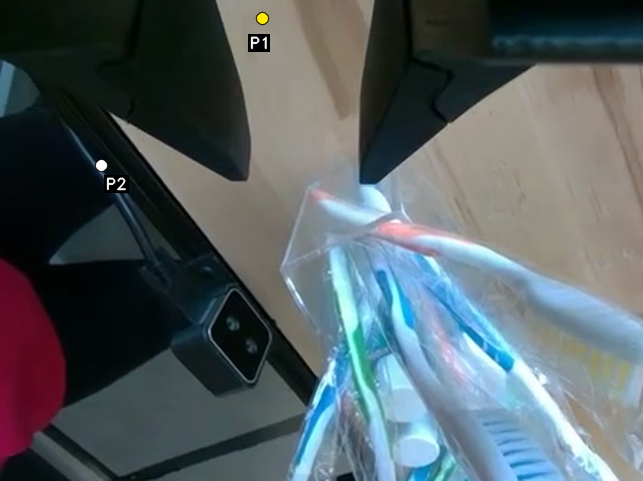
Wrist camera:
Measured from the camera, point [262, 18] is 218mm away.
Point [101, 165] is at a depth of 261mm.
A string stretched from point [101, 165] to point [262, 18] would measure 118mm.
